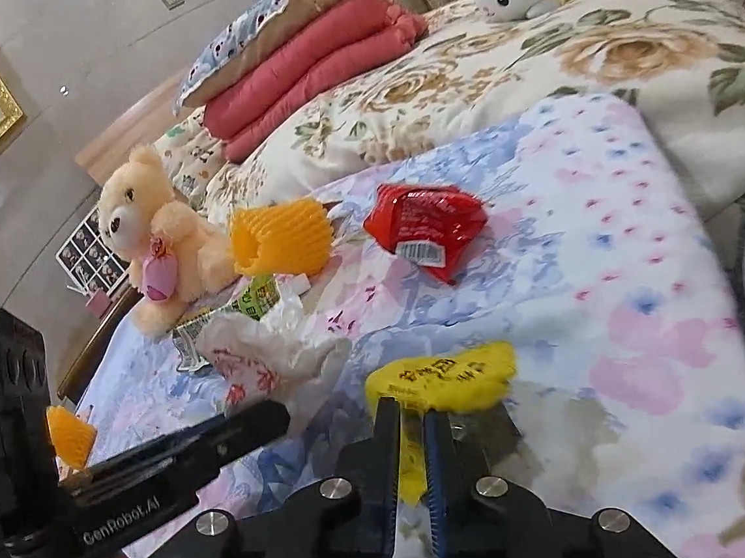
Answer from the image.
[request] Which of the rose-print blanket located at (638, 407) or the red wrapper is the shorter distance from the camera?
[reply] The rose-print blanket, it seems.
[request] How far from the rose-print blanket located at (638, 407) is the red wrapper located at (428, 224)?
[reply] Around 0.158 m, point to point.
[request] Is the red wrapper's width bigger than 0.1 m? True or false?
[reply] False.
